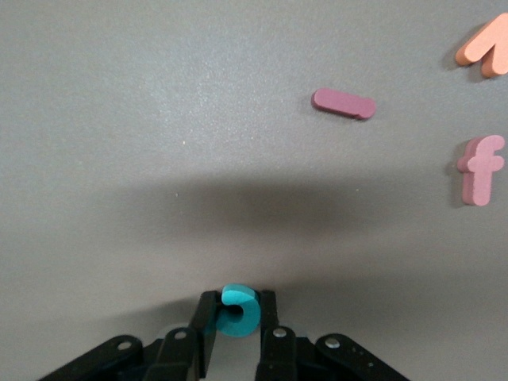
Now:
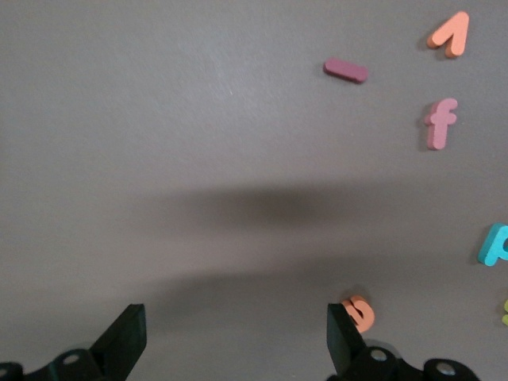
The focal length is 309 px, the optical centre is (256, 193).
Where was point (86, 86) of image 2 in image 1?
out of view
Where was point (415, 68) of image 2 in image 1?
[441, 95]
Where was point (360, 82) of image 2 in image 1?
[365, 118]
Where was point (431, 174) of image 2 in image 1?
[470, 237]
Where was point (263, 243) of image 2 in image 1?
[243, 343]
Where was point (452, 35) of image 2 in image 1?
[493, 46]
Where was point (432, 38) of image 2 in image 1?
[464, 52]
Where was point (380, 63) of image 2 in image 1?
[392, 91]
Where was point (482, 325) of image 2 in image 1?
out of view
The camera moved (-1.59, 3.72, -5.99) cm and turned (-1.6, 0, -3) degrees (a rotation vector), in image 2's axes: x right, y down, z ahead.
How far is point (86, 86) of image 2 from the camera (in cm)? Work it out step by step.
Match in image 1: out of view, so can't triangulate
Depth ≈ 20.2 cm
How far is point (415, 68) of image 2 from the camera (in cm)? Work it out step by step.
Match in image 1: (441, 95)
Lens distortion: small
With the camera's turn undone = (441, 95) rotated by (1.6, 0, 3) degrees = (448, 95)
Disparity in x = 448 − 415 = 33 px
Pixels from centre = 448 − 256 = 192 px
Depth = (focal length × move right − pixels from centre × move ahead) ÷ disparity = (309 × (-1.59) − 192 × (-5.99)) ÷ 33 = (-491.31 − (-1150.08)) ÷ 33 = 658.77 ÷ 33 = 20.0 cm
